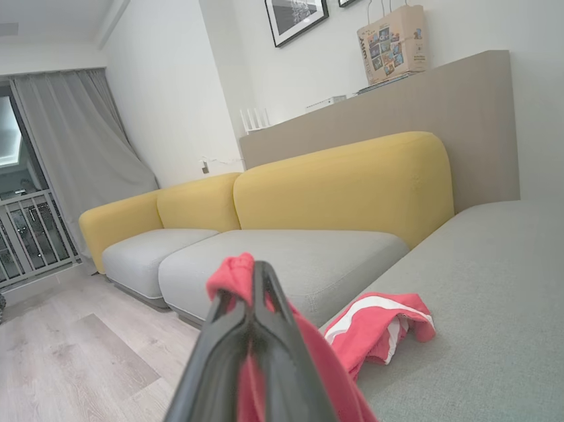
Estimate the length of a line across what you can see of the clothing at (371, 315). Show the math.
True size ≈ 10.2 cm
Endpoints: (360, 296), (393, 352)
Size in the image = √((393 - 360)² + (352 - 296)²) = 65 px
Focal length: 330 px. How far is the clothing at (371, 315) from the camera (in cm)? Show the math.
Distance from the camera = focal length × true size / size in the image = 330 × 10.2 / 65 = 51.8 cm
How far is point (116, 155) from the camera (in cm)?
347.6
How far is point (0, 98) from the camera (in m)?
3.148
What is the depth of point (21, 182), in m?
3.318
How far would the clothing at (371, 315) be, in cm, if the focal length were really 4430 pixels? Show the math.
Distance from the camera = focal length × true size / size in the image = 4430 × 10.2 / 65 = 695.2 cm
